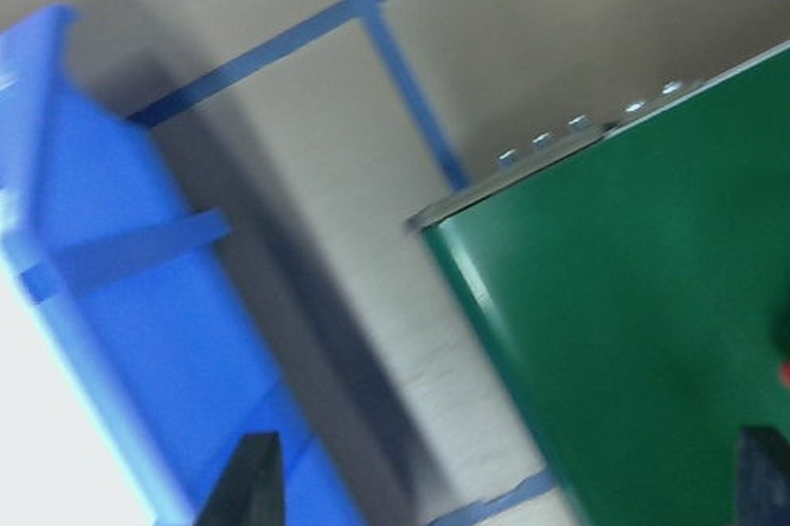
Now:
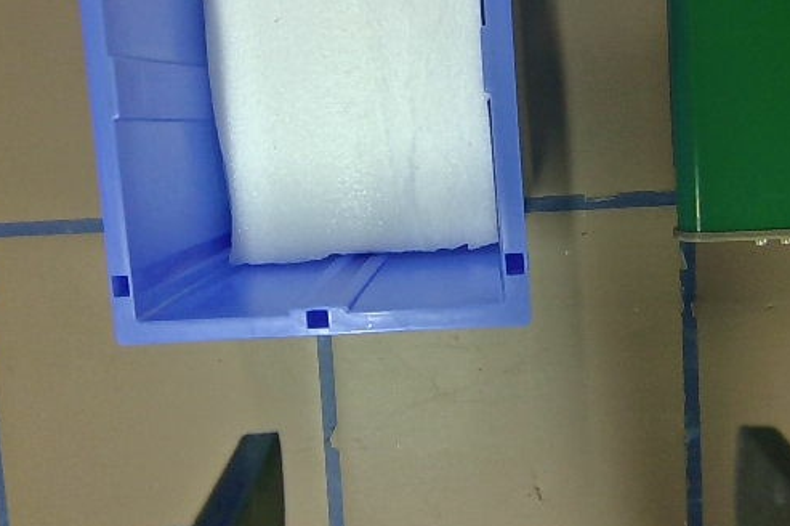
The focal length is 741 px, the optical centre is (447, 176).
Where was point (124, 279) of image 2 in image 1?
out of view
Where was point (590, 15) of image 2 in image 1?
[389, 285]
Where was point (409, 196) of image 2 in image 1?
out of view
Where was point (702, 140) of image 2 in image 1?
[566, 438]
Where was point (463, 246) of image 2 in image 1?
out of view
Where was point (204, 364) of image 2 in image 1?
out of view
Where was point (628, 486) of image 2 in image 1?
out of view
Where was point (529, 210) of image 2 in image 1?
out of view
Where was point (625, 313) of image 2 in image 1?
out of view
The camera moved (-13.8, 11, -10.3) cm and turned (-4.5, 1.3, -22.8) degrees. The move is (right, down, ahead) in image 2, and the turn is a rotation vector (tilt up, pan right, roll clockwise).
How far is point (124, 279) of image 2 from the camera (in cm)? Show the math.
In image 1: out of view, so can't triangulate
Estimated depth ~ 35.7 cm
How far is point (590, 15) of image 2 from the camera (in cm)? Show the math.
In image 1: (389, 285)
Lens distortion: small
Without the rotation = (389, 285) rotated by (4.5, -1.3, 22.8) degrees = (347, 194)
Disparity in x = 347 - 590 = -243 px
Pixels from centre = 347 - 447 = -100 px
Depth = (focal length * move right - pixels from centre * move ahead) / disparity = (741 * (-13.8) - (-100) * (-10.3)) / (-243) = (-10225.8 - 1030) / (-243) = -11255.8 / (-243) = 46.3 cm
